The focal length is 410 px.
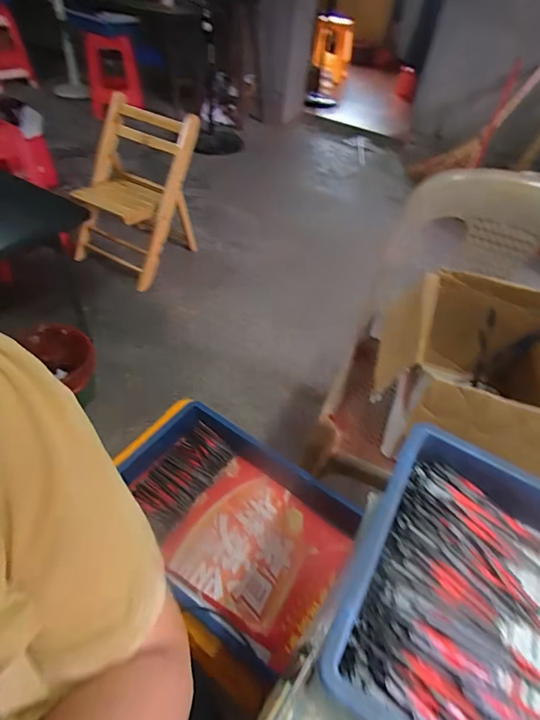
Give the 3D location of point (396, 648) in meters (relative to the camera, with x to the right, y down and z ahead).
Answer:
(0.107, 0.245, 0.346)

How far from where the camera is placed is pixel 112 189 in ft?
5.512

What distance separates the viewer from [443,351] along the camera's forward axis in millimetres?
850

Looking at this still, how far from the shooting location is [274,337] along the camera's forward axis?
1494 mm

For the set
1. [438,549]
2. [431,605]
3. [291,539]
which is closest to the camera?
[431,605]

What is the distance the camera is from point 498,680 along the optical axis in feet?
1.187

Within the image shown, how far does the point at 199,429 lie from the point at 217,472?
97 millimetres

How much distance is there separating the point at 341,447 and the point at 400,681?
434mm

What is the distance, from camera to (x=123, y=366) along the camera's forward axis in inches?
52.73

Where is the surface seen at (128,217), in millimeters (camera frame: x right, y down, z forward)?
(-530, -533, 1529)

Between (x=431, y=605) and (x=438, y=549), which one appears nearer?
(x=431, y=605)

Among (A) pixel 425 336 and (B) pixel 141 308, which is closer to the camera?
(A) pixel 425 336

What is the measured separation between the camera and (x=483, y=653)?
36.4 cm

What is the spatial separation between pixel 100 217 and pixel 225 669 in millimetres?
1816

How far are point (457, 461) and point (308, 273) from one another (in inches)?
62.12

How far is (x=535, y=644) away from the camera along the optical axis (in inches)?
15.82

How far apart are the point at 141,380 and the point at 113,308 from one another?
40.6 cm

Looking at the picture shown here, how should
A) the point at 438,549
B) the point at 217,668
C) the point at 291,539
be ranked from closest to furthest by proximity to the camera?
the point at 438,549 < the point at 217,668 < the point at 291,539

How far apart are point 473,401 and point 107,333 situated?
127.7cm

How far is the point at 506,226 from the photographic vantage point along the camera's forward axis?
78.5cm

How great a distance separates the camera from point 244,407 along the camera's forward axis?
127.1cm

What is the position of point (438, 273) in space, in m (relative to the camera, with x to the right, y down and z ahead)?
(0.322, -0.165, 0.780)
